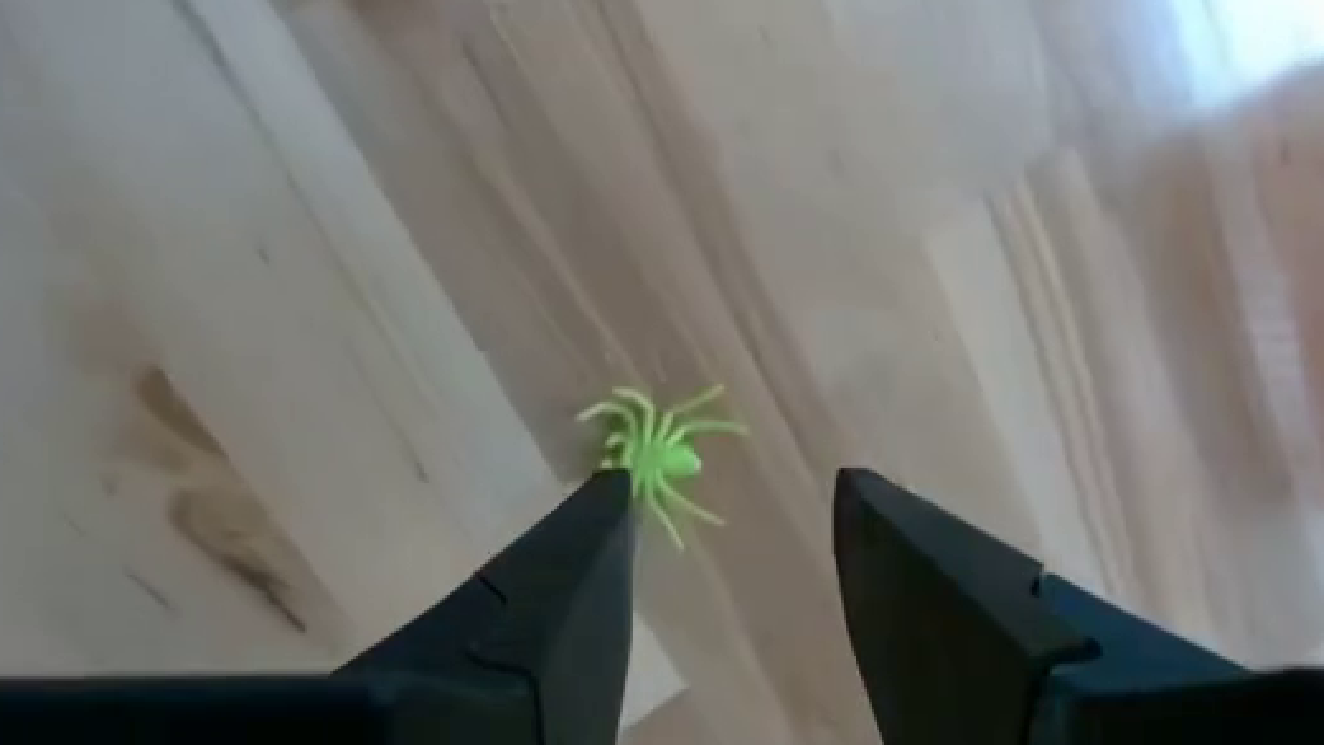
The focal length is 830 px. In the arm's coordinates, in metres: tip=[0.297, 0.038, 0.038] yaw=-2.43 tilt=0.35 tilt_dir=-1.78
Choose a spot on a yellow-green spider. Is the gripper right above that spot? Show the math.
Yellow-green spider: pixel (649, 436)
Spot straight below the gripper: (647, 421)
Error right in the image ≈ 0.000 m
Error up in the image ≈ -0.003 m
Image right, in the arm's axes = (cos(yaw), sin(yaw)) = (cos(-2.43), sin(-2.43)) = (-0.757, -0.653)
Image up, in the arm's axes = (-sin(yaw), cos(yaw)) = (0.653, -0.757)
Move = error right · image right + error up · image up = 0.000 · (-0.757, -0.653) + (-0.003) · (0.653, -0.757) = (-0.002, 0.002) m
Goal = tip + move = (0.297, 0.038) + (-0.002, 0.002) = (0.295, 0.040) m
Length of the move = √((-0.002)² + 0.002²) = 0.003 m
Lined up (within 0.02 m)? 0.003 < 0.02, so yes
